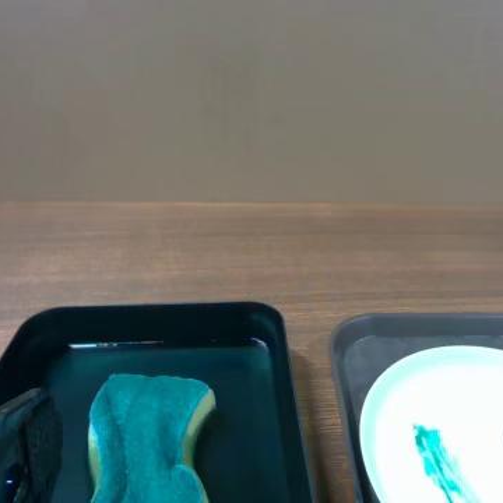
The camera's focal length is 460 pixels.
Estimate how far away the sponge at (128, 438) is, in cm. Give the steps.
True span ≈ 5.9 cm
Endpoints: (88, 438), (196, 438)
Apparent span = 196 − 88 = 108 px
Distance = focal length × true span ÷ apparent span = 460 × 5.9 ÷ 108 = 25.1 cm
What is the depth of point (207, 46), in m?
0.502
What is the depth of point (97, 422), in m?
0.259
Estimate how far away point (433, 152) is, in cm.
59.7
